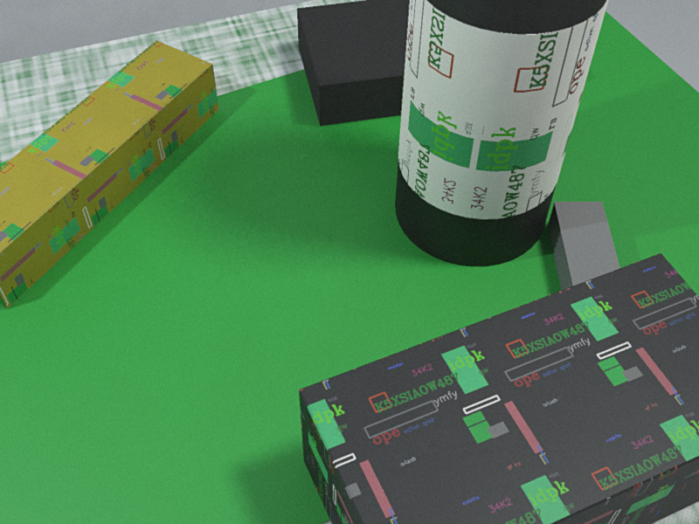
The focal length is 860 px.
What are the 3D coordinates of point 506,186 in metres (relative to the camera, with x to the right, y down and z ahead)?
(0.078, -0.038, 0.429)

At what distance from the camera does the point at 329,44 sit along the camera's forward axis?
0.547 m

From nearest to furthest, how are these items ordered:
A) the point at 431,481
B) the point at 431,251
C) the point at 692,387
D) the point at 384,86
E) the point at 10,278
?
the point at 431,481 < the point at 692,387 < the point at 10,278 < the point at 431,251 < the point at 384,86

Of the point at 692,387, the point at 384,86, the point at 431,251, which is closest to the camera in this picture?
the point at 692,387

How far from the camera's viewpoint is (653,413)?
0.347m

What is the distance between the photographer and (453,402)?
34.9 cm

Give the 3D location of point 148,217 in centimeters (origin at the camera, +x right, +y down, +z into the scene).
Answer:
(-11.6, -2.6, 50.0)

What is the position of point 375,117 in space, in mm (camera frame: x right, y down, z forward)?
(16, -92, 552)

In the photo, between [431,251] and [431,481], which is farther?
[431,251]

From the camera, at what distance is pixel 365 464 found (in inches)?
13.06

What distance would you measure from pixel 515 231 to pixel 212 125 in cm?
20.8

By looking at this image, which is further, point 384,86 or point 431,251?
point 384,86

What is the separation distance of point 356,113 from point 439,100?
5.94 inches

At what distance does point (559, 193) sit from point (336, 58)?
0.524ft

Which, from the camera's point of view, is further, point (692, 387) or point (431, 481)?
point (692, 387)

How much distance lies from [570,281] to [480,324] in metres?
0.100

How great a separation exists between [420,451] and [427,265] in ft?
0.530

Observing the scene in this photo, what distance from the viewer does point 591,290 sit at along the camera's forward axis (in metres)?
0.385

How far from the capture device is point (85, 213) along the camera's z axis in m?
0.481

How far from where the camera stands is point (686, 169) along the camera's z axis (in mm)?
528

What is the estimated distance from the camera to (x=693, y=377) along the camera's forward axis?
35.7 cm

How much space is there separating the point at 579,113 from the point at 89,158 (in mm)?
306

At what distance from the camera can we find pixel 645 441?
1.112 ft
